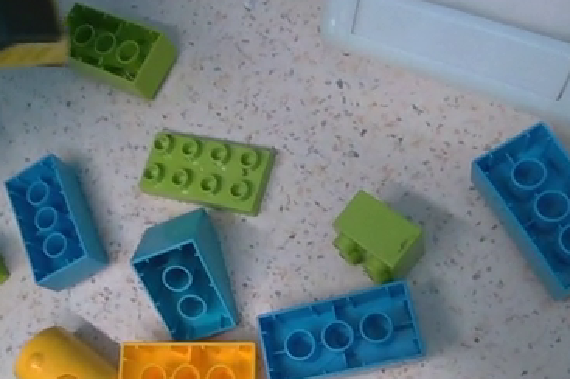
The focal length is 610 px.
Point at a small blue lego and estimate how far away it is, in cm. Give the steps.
Location: (66, 250)
Edges: (33, 165), (76, 284)
Apparent span = sqrt((76 - 33)^2 + (284 - 165)^2) = 127 px
Real span ≈ 6.8 cm
Distance = focal length * real span / apparent span = 610 * 6.8 / 127 = 32.7 cm
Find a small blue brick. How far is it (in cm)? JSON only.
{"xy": [566, 229], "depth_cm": 23.0}
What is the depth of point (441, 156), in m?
0.275
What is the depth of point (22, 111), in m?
0.358
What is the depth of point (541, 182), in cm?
23.8
